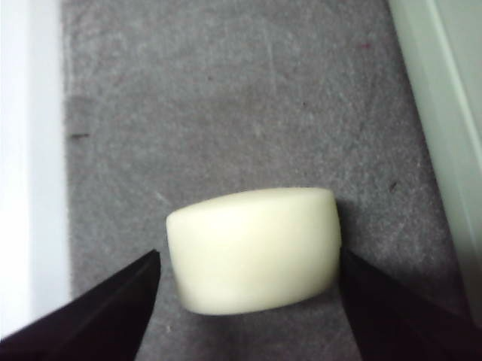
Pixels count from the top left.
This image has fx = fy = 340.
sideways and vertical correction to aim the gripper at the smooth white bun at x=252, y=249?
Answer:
Right 0.1 cm / up 1.7 cm
